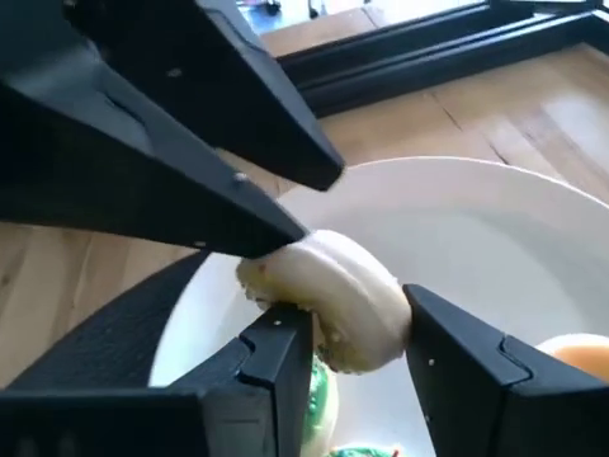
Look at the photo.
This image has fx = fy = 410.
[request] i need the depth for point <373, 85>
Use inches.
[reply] Around 11.9 inches.
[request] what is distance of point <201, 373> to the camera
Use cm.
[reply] Close to 6.2 centimetres.
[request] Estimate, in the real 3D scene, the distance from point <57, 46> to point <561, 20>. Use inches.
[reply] Somewhere around 13.3 inches.
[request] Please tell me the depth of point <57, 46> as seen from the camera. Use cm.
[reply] That's 7.4 centimetres.
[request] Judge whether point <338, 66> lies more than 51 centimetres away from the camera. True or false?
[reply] false
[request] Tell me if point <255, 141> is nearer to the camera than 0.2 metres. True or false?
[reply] true
